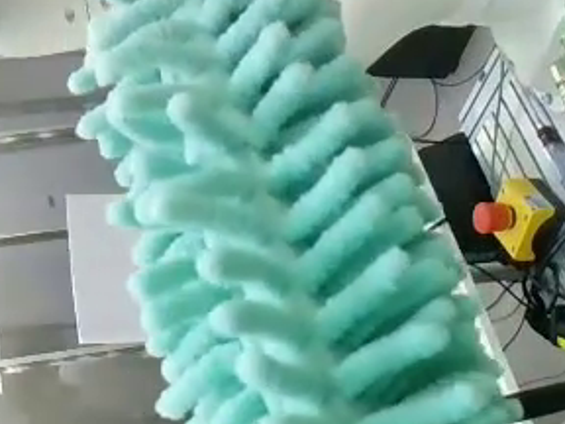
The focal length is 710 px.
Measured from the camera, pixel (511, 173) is 0.904 meters away.
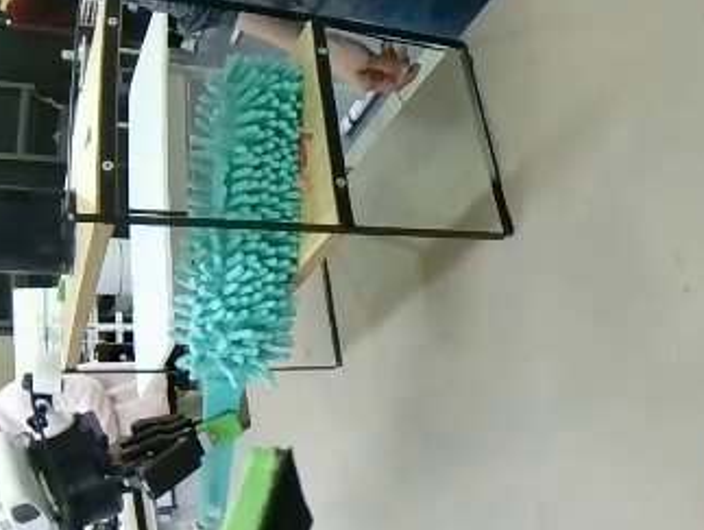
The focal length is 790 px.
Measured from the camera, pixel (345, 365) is 0.974 meters away.
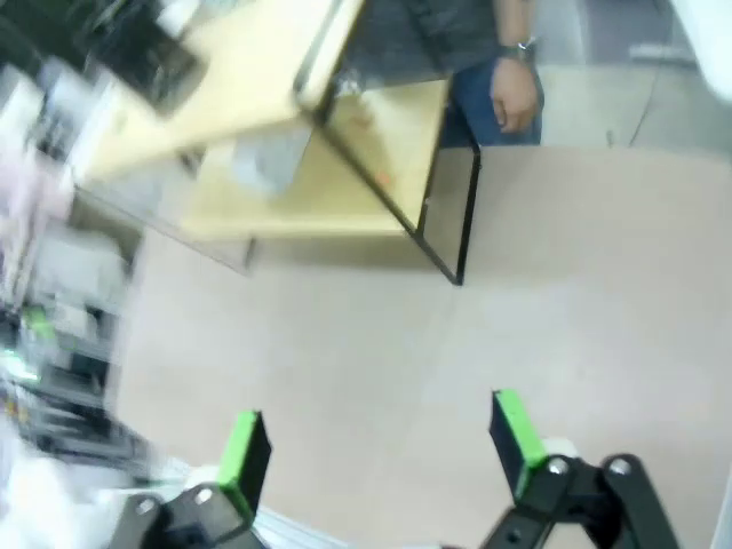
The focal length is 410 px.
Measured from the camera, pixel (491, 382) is 0.470 meters away.
